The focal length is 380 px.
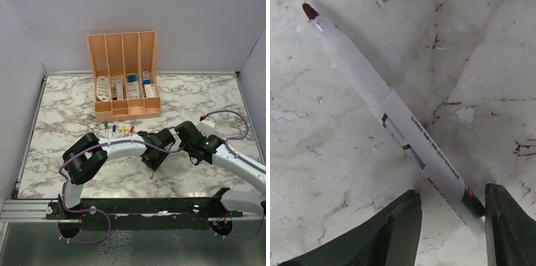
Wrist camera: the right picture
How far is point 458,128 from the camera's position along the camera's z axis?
133 mm

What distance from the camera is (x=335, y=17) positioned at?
11.4 cm

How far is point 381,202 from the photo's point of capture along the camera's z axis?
0.15 metres

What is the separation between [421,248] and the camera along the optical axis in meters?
0.17

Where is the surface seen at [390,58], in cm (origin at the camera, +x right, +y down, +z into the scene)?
(-0.3, -2.3, 12.0)

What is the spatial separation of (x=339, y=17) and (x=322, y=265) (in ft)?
0.23

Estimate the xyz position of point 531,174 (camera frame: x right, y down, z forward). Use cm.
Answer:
(5.1, 1.6, 14.4)

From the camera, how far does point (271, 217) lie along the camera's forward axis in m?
0.16

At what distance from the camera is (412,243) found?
0.14m

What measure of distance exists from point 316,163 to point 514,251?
3.30 inches

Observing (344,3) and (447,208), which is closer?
(344,3)

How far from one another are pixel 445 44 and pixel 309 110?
0.05m

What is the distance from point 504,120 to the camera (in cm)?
13.2

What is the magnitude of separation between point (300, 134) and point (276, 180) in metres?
0.02

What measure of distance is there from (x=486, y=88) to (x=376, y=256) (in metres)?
0.07

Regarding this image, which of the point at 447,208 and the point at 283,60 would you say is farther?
the point at 447,208

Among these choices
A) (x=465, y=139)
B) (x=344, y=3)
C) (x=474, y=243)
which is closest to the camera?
(x=344, y=3)

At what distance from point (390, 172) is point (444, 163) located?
23 mm

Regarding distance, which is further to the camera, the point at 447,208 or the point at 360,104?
the point at 447,208

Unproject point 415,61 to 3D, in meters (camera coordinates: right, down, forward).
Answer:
(0.004, -0.022, 0.120)

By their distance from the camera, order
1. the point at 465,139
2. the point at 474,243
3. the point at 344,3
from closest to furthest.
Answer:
1. the point at 344,3
2. the point at 465,139
3. the point at 474,243

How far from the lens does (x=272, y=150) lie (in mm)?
139

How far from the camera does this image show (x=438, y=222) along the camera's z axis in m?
0.16
